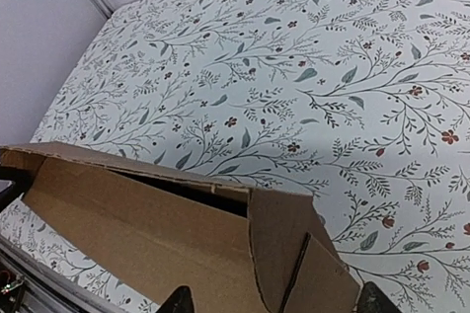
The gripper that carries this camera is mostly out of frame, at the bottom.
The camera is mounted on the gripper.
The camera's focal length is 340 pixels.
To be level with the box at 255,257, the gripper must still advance 1 in.
